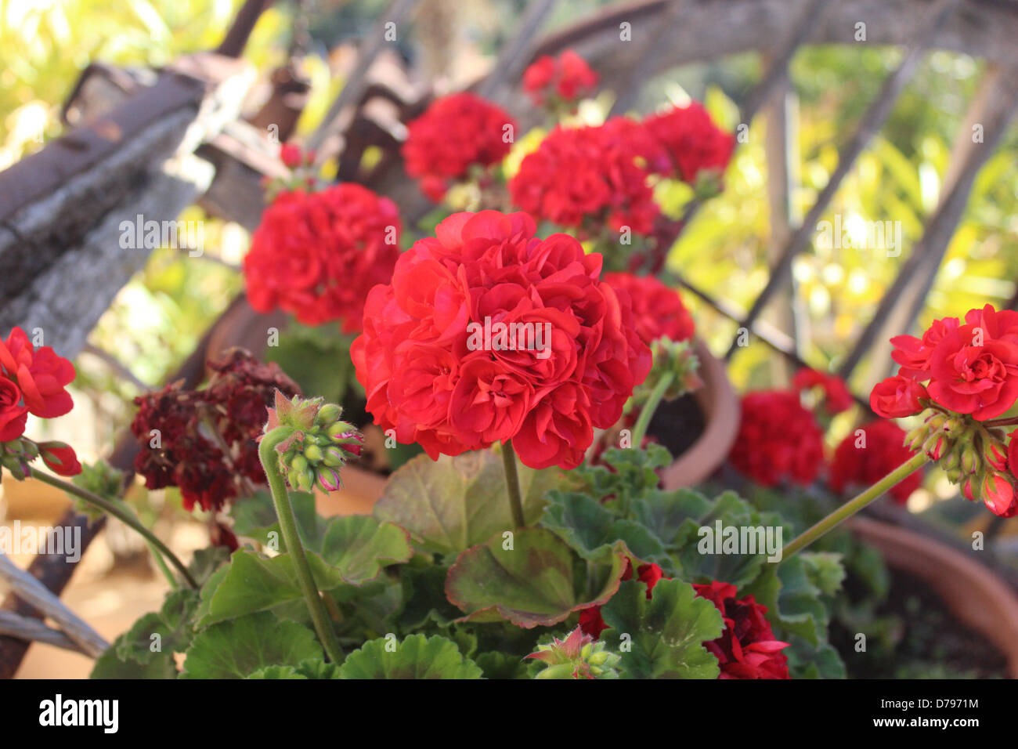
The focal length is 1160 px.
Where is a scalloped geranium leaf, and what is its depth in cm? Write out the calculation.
Location: (329, 569)
Endpoints: (200, 609), (406, 534)
Size in pixels = sqrt((406 - 200)**2 + (609 - 534)**2) = 219 px
True size ~ 8.1 cm
Distance = focal length * true size / size in pixels = 1160 * 8.1 / 219 = 42.9 cm
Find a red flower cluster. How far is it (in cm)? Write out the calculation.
Location: (491, 368)
Endpoints: (365, 327), (650, 360)
Size in pixels = sqrt((650 - 365)**2 + (360 - 327)**2) = 287 px
True size ~ 9.1 cm
Distance = focal length * true size / size in pixels = 1160 * 9.1 / 287 = 36.8 cm
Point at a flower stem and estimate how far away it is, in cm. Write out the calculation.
Location: (294, 541)
Endpoints: (265, 436), (333, 661)
Size in pixels = sqrt((333 - 265)**2 + (661 - 436)**2) = 235 px
True size ~ 7.9 cm
Distance = focal length * true size / size in pixels = 1160 * 7.9 / 235 = 39.0 cm
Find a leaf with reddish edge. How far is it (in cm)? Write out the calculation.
Location: (526, 579)
Endpoints: (445, 587), (624, 571)
Size in pixels = sqrt((624 - 445)**2 + (587 - 571)**2) = 180 px
True size ~ 6.8 cm
Distance = focal length * true size / size in pixels = 1160 * 6.8 / 180 = 43.8 cm
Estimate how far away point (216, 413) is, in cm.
46.2
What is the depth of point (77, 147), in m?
0.590
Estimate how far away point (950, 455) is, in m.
0.384
